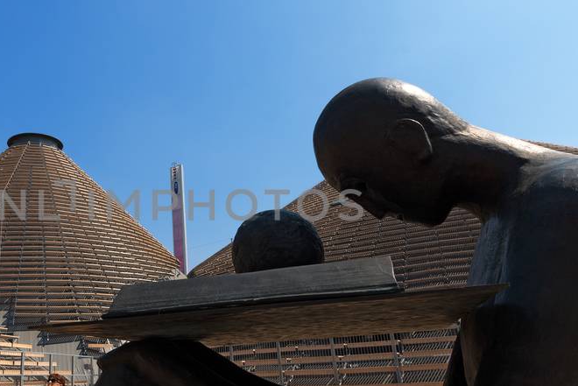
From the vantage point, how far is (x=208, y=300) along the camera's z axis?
0.92 metres

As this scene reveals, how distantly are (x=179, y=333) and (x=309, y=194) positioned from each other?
32.2m

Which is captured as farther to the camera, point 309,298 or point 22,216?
point 22,216

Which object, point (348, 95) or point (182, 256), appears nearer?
point (348, 95)

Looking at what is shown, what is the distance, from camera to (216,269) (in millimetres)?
29007

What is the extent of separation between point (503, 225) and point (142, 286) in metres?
0.61

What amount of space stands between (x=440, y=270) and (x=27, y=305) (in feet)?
55.2

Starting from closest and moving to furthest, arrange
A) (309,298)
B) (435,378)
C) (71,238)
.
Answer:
1. (309,298)
2. (435,378)
3. (71,238)

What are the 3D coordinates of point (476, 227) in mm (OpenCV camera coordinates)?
(7156, 1431, 26154)

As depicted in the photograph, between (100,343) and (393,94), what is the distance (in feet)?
71.9

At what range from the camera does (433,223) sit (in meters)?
1.27

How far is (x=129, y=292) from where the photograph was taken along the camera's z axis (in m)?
1.00

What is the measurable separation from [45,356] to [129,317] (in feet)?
60.6

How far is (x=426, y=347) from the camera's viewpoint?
14950mm

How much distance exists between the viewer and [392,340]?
13.9 m

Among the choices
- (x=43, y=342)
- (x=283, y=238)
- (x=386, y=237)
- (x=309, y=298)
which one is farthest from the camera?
(x=386, y=237)

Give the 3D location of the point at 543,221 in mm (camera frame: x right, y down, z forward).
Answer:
(344, 42, 943)

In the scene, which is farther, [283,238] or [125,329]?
[283,238]

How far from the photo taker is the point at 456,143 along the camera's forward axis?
1200 mm

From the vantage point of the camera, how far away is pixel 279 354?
12.0 metres

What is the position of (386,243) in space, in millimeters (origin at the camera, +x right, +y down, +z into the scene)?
(3538, 2052, 24801)

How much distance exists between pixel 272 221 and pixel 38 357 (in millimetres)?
18247

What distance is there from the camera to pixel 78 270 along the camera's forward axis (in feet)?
94.4
